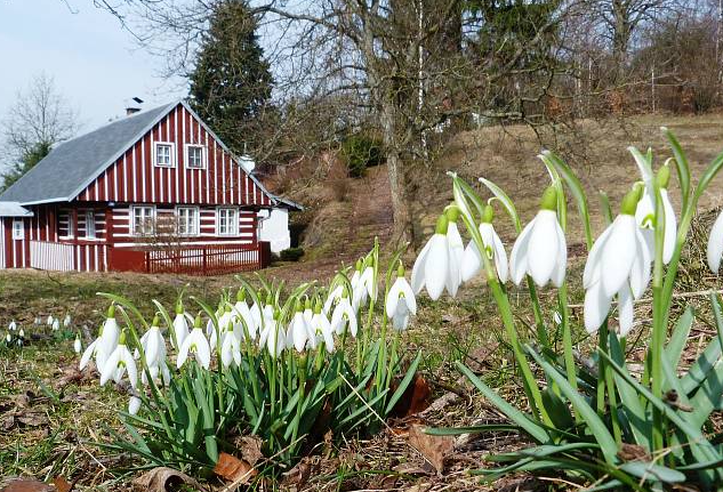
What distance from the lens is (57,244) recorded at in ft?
73.0

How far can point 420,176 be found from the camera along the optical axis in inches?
635

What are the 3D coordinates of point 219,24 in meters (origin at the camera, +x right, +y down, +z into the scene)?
(-3.16, -4.93, 14.30)

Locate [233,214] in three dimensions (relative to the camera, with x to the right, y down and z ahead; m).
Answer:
(-4.86, -1.21, 24.31)

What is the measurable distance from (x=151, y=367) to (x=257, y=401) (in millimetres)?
323

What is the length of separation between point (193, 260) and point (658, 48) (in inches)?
587

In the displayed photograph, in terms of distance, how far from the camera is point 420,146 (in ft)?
48.9

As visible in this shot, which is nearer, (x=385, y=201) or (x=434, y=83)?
(x=434, y=83)

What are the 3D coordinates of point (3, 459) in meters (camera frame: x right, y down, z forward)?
(-1.26, 0.75, 2.23)

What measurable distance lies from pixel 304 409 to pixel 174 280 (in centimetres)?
1408

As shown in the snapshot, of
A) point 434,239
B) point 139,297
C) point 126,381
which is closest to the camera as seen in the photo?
point 434,239

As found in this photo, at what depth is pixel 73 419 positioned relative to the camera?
8.47ft

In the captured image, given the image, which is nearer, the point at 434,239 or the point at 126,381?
the point at 434,239

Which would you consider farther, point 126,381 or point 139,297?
point 139,297

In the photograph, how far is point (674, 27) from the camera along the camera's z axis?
14.1 meters

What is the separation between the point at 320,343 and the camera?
200 cm

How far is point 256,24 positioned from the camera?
47.8 ft

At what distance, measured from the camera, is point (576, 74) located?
13486mm

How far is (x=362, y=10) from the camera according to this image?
14856 mm

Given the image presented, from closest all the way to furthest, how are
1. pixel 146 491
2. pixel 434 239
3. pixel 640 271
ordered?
1. pixel 640 271
2. pixel 434 239
3. pixel 146 491

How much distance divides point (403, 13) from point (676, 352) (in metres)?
14.4

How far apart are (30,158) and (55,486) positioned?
4258cm

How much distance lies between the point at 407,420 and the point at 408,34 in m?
13.7
